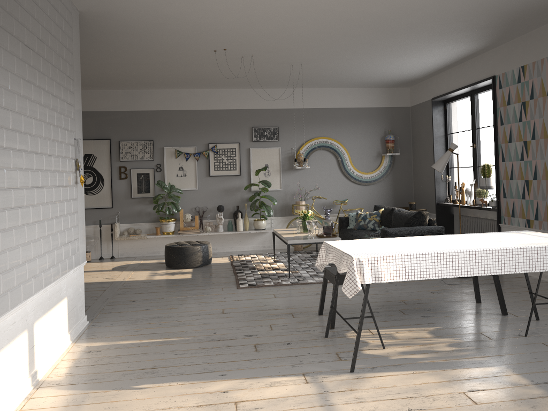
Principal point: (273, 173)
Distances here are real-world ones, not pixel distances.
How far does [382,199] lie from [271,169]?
2249 millimetres

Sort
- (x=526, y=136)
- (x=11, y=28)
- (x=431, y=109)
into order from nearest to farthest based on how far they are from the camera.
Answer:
(x=11, y=28), (x=526, y=136), (x=431, y=109)

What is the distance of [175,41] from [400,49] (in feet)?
9.72

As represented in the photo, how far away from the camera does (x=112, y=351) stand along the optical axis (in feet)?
12.2

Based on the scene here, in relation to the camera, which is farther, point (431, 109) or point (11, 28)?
point (431, 109)

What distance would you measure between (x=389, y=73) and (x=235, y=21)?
144 inches

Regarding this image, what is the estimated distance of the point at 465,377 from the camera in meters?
3.05

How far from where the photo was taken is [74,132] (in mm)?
4289

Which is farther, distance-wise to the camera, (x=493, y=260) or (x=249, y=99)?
(x=249, y=99)

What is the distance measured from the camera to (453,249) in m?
3.33

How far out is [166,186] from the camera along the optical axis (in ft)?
26.6

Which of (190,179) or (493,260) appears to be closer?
(493,260)

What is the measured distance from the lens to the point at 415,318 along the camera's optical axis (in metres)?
4.32

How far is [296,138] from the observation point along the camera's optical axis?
351 inches

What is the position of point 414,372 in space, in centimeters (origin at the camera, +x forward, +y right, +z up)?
(316, 94, -133)

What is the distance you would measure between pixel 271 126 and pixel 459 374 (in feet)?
20.7

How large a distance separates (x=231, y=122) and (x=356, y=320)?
522cm

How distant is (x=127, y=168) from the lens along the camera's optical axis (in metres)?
8.49

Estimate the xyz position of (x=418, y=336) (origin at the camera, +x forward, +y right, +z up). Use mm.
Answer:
(3838, 1173, -1327)

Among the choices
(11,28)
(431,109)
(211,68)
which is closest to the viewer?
(11,28)

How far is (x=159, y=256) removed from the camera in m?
8.41

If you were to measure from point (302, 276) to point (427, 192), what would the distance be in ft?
11.7

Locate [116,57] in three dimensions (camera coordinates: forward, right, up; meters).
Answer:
(6.30, -2.10, 1.54)
